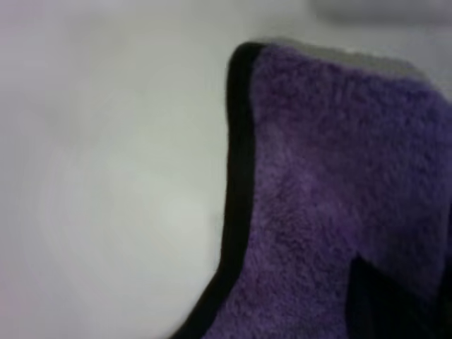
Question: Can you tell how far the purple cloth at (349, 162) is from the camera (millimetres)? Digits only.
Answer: 118

